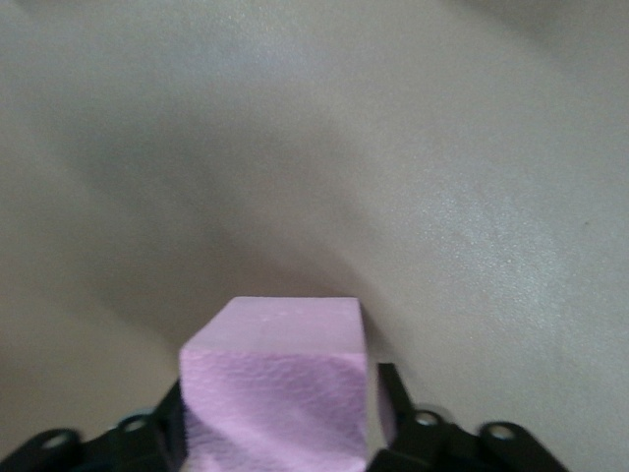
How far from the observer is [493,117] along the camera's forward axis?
15.9 centimetres

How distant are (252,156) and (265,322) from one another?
2.91 inches

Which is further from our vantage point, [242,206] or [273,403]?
[242,206]

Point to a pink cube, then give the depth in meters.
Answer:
[276, 392], 0.115 meters

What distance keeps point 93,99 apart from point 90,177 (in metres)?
0.036

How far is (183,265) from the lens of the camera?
0.592 ft

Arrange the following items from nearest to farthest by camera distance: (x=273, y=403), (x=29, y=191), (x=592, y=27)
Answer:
1. (x=273, y=403)
2. (x=592, y=27)
3. (x=29, y=191)

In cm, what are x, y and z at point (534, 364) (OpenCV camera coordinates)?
(9.9, 5.8, 17.1)

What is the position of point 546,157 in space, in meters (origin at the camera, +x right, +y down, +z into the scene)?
(0.097, -0.034, 0.159)

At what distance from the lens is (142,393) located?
191mm

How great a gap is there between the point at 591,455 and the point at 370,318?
0.120 meters

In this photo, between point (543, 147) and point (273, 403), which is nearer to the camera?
point (273, 403)

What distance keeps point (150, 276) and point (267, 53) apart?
11.6 centimetres

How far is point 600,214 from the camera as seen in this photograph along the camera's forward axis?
0.526 feet

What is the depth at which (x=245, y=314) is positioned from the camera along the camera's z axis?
15.2cm

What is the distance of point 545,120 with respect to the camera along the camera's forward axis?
0.517 ft

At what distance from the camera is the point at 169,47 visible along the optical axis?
16.8 cm

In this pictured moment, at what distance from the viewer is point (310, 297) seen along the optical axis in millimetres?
177
